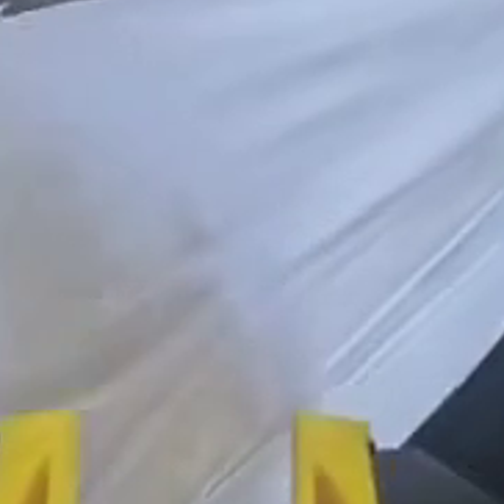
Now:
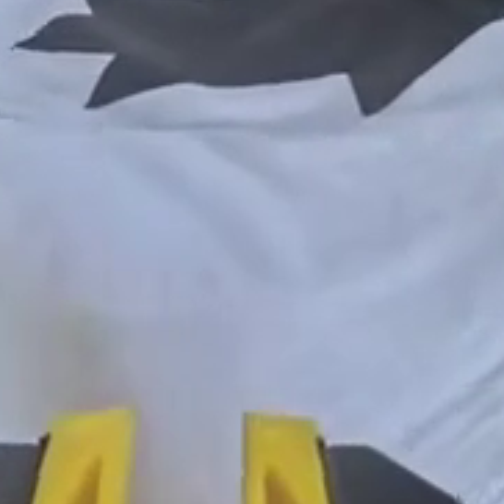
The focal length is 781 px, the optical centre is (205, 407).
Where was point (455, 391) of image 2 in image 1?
[425, 350]
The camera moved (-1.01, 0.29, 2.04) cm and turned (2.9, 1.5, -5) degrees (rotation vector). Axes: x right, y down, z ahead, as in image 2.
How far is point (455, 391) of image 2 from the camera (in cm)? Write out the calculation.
Same point in image 1: (425, 350)
Lens distortion: too large to triangulate
Estimated depth ≈ 22.7 cm
